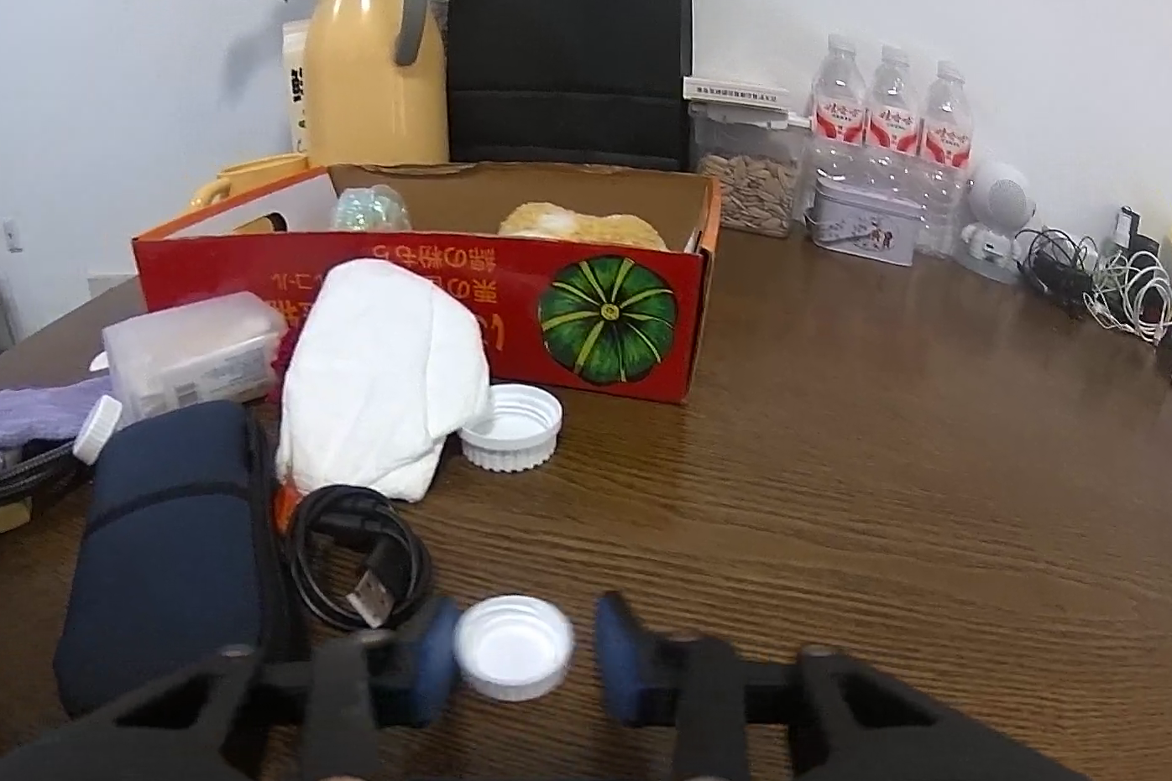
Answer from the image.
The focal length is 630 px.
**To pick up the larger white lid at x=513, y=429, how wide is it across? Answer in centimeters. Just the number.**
2.9

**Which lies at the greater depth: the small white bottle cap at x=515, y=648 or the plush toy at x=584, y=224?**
plush toy

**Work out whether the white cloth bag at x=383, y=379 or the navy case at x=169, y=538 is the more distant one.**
white cloth bag

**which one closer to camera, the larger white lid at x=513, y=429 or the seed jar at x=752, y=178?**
larger white lid

